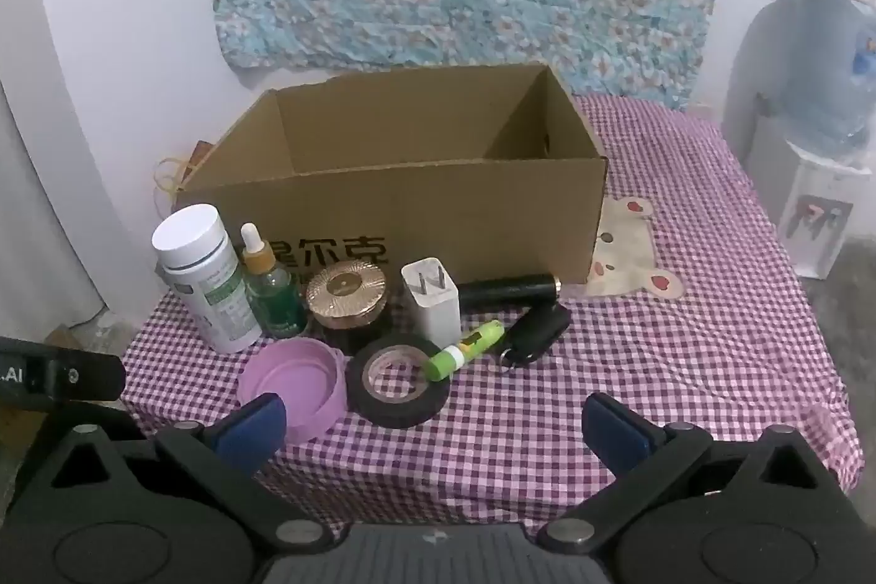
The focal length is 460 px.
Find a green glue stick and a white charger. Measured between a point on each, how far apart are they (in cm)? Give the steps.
Green glue stick: at (464, 351), depth ~ 24.6 cm
White charger: at (432, 304), depth ~ 24.9 cm
Offset in the image plane ~ 3.1 cm
Depth offset = 24.9 - 24.6 = 0.3 cm
Straight-line distance = sqrt(offset in the image plane**2 + depth offset**2) = sqrt(3.1**2 + 0.3**2) = 3.1 cm
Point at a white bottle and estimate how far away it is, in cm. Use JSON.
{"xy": [207, 279], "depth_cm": 25.1}
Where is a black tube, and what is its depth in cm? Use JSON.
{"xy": [507, 291], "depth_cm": 28.7}
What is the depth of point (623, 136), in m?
0.52
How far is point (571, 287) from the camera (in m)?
0.31
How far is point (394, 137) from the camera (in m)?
0.46
